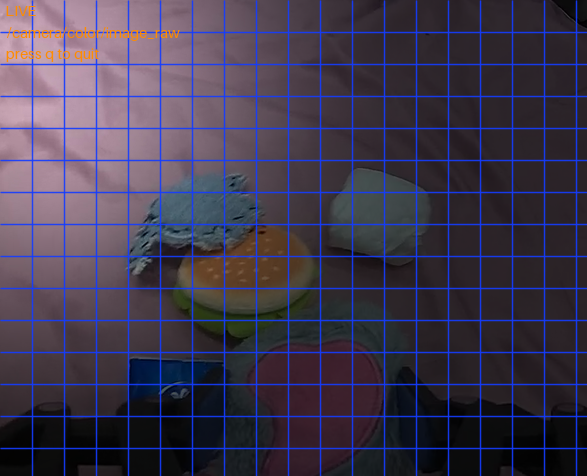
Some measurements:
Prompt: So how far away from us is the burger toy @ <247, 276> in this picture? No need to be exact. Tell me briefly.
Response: The burger toy @ <247, 276> sits about 190 millimetres away.

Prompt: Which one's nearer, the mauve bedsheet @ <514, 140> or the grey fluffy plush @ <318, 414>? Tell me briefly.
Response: The grey fluffy plush is nearer the lens.

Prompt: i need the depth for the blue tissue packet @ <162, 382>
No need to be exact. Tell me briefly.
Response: 178 millimetres or so.

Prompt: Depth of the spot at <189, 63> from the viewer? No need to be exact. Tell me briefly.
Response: Depth: 288 millimetres.

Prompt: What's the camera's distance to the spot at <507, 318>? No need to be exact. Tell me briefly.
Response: It's 228 millimetres away.

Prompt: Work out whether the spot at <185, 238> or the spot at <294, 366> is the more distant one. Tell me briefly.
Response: I'd go with the spot at <185, 238>.

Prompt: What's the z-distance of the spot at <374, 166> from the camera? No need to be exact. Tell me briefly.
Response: That's 268 millimetres.

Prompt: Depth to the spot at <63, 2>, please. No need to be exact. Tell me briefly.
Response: About 307 millimetres.

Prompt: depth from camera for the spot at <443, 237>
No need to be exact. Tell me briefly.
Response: 248 millimetres, roughly.

